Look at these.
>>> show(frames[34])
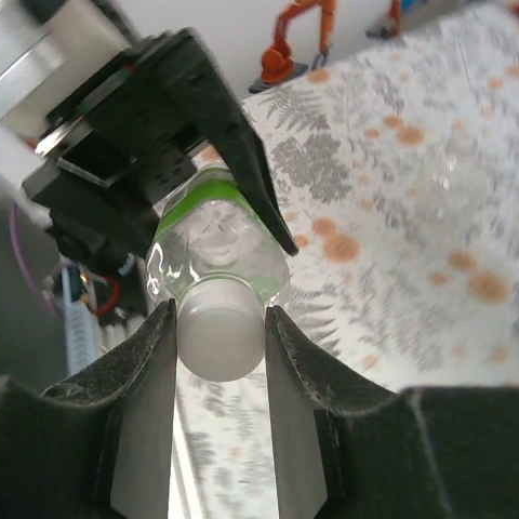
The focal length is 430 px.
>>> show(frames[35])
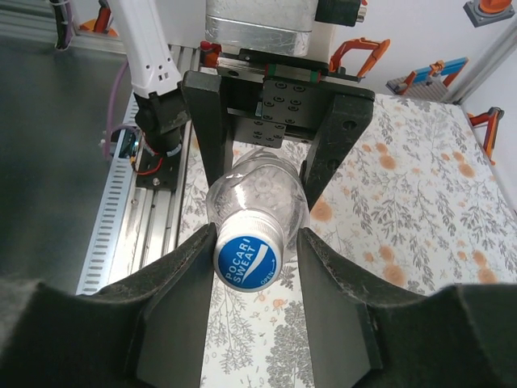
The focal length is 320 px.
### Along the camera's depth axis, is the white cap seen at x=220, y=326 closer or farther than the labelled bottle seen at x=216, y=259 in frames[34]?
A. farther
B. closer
B. closer

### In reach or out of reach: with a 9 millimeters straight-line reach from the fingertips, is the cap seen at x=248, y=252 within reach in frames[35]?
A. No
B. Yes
A. No

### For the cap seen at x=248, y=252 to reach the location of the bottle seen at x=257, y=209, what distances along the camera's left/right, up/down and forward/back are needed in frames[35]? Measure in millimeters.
right by 3 millimeters, up by 16 millimeters and forward by 19 millimeters

